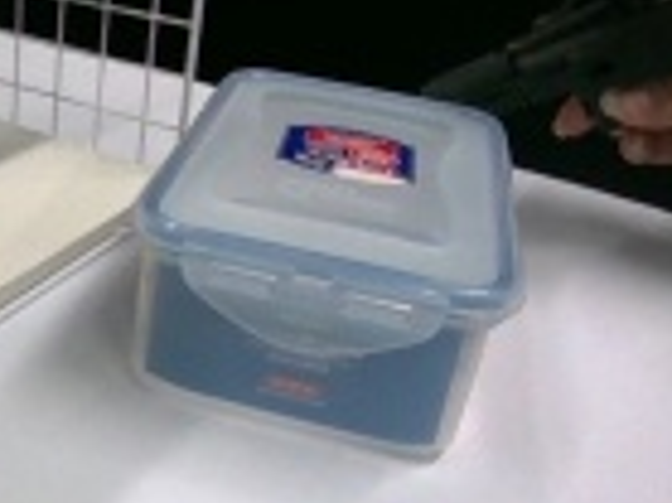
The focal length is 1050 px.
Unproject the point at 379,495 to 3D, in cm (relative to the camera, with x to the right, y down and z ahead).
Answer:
(1.2, 7.7, 34.3)

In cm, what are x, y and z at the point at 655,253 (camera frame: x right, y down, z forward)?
(15.0, 0.1, 56.2)

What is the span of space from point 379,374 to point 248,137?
12.0cm

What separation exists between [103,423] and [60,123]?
0.894 feet

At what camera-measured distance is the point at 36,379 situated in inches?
14.05

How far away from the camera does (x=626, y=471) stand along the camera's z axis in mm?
385

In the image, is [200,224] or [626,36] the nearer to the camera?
[200,224]

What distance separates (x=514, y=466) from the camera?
37.3 centimetres

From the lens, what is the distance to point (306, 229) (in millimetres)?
353

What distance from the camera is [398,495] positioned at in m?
0.345

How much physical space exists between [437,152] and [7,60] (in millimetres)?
349

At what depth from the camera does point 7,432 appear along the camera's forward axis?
0.328 metres

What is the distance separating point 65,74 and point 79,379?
339 millimetres

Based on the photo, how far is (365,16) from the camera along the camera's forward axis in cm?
78.9

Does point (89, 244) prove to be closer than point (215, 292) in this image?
No

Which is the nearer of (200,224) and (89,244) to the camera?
(200,224)

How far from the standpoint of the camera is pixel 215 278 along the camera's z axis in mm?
339

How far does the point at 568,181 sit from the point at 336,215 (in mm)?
333

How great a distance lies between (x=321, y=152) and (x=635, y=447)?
0.500ft

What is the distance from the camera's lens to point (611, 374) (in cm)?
44.3

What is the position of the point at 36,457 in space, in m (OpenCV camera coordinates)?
(-0.094, 0.065, 0.320)
